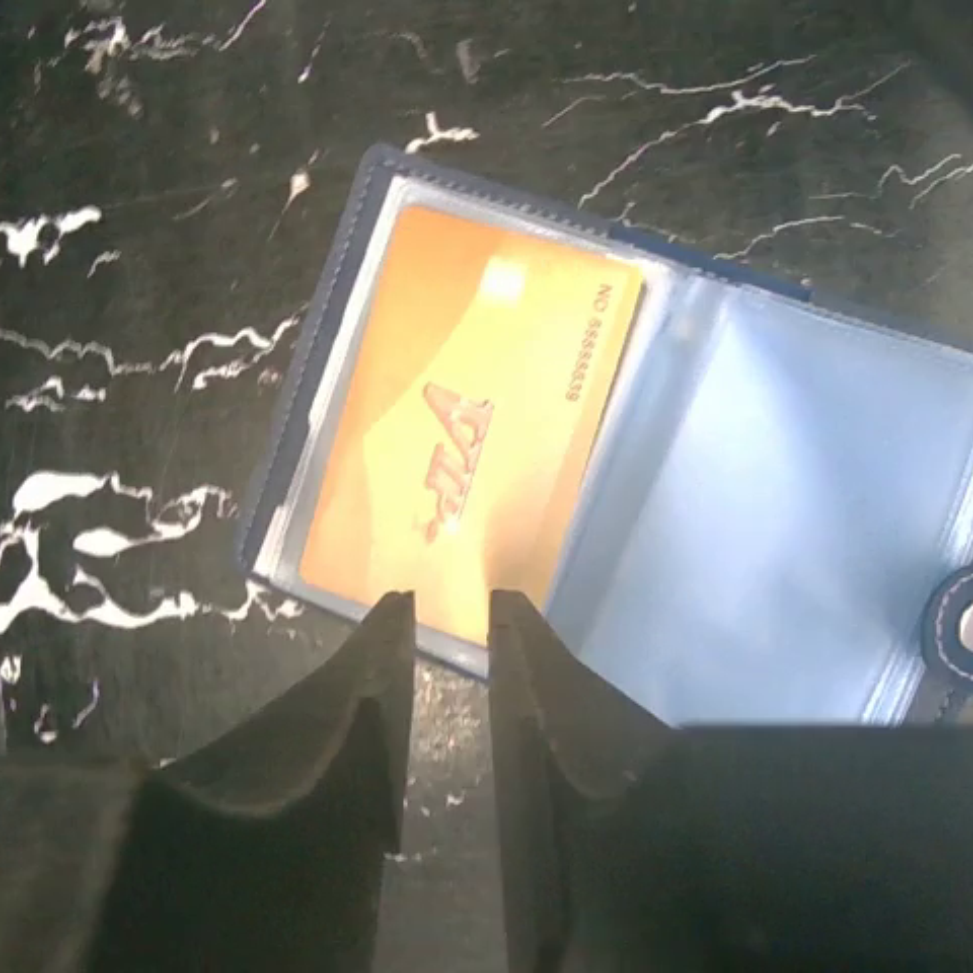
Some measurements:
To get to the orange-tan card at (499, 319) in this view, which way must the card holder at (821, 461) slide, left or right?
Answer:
left
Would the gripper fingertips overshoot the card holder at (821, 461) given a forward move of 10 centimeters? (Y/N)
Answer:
Y
